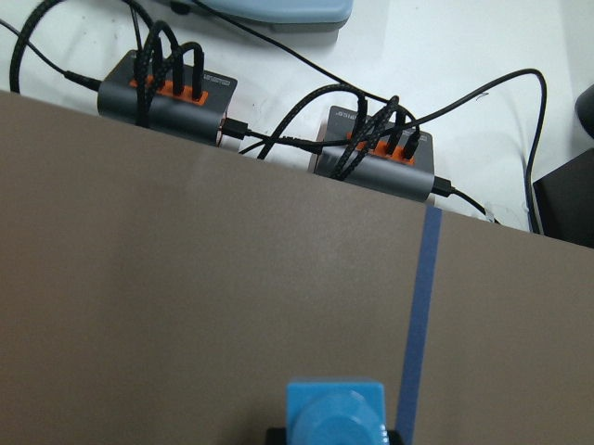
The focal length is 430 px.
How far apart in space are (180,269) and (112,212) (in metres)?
0.047

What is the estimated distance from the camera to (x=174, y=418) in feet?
0.649

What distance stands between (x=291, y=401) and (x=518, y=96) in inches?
16.20

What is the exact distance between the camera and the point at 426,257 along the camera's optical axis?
0.802 ft

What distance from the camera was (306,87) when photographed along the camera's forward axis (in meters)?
0.396

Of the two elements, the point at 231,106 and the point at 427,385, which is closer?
the point at 427,385

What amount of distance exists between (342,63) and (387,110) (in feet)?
0.456

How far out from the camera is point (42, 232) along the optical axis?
0.703ft

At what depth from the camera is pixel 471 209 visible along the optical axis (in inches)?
14.96

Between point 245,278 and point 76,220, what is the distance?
0.298ft

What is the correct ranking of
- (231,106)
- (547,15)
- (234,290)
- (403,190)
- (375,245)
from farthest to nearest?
(547,15), (231,106), (403,190), (375,245), (234,290)

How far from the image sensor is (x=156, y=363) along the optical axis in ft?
0.669

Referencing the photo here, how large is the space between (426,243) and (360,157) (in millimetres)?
78

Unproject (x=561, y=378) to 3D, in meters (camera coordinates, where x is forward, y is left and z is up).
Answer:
(0.234, -0.144, -0.087)

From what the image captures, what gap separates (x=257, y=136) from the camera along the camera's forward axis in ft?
1.130

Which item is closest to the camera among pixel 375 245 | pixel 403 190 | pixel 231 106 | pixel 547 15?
pixel 375 245

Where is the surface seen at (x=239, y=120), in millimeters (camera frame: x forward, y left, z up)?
(373, 51, 87)

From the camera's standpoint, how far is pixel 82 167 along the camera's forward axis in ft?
0.749

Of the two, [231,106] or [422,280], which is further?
[231,106]

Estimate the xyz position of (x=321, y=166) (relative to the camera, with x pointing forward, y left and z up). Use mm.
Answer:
(344, -19, 44)

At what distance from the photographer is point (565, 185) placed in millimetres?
362

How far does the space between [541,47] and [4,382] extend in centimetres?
54.5
